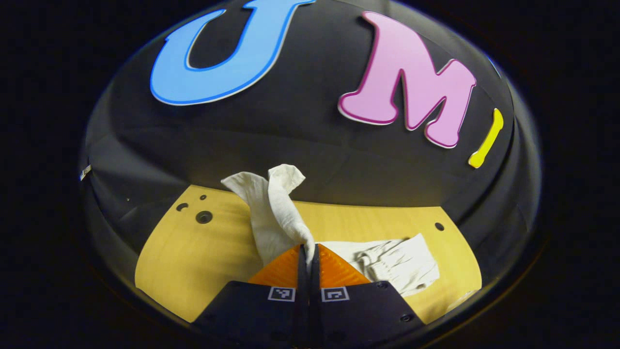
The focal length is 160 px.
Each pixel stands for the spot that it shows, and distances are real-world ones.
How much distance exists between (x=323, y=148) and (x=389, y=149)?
0.476 feet

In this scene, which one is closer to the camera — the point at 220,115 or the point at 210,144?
the point at 220,115

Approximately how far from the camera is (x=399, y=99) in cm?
21.1

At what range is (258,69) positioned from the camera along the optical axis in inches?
6.79

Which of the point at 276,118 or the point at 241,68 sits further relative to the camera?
the point at 276,118

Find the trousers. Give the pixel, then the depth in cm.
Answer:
[387,264], 30.3 cm

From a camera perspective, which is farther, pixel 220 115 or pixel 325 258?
pixel 220 115

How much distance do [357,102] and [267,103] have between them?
15.0cm

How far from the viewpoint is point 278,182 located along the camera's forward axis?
18.4 cm

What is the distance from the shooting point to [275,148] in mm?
300

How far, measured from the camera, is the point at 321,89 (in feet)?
0.683

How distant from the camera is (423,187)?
1.351ft

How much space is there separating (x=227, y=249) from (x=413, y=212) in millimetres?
664

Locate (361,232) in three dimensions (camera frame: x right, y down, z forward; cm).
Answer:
(15.1, 18.7, 41.1)

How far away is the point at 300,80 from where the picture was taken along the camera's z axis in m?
0.196

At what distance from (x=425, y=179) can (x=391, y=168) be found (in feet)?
0.520

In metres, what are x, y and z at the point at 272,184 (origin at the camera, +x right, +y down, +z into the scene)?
(-0.044, 0.010, 0.179)

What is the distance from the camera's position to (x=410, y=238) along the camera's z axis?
1.286 feet
